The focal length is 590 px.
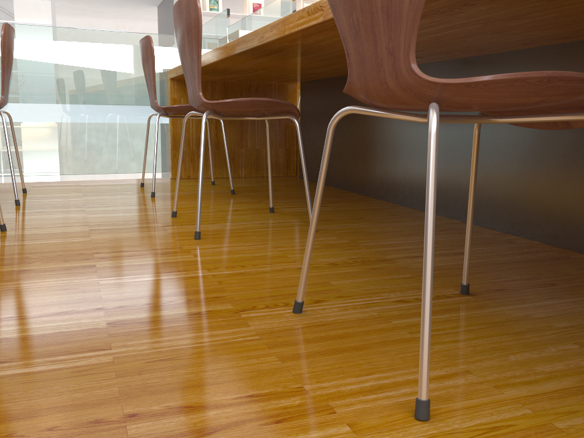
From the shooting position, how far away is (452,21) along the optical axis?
127 centimetres

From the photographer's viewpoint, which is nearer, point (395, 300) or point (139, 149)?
point (395, 300)

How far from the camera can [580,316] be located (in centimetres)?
106

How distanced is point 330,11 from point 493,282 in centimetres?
68

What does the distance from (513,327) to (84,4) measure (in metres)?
11.3

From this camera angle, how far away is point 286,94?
11.6 ft

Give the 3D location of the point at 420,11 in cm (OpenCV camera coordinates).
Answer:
(16, -25, 71)

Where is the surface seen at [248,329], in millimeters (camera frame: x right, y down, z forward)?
(-72, 182, 986)

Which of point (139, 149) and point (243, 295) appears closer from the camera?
point (243, 295)

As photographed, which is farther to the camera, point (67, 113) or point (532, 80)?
point (67, 113)

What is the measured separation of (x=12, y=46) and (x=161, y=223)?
106cm

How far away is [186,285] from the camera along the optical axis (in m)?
1.24

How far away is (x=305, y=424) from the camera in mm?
678

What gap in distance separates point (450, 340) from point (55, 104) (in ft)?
9.08

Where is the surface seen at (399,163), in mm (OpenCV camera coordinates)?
(441, -226, 2432)

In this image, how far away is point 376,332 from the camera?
3.19ft

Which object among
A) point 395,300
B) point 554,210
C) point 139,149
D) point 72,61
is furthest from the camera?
point 139,149

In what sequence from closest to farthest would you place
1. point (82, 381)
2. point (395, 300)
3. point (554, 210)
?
1. point (82, 381)
2. point (395, 300)
3. point (554, 210)

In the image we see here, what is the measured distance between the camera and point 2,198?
98.9 inches

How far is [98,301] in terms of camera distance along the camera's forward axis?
113cm

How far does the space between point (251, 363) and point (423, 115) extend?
0.44 metres

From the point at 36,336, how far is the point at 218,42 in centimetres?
277

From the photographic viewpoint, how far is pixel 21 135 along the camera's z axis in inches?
122
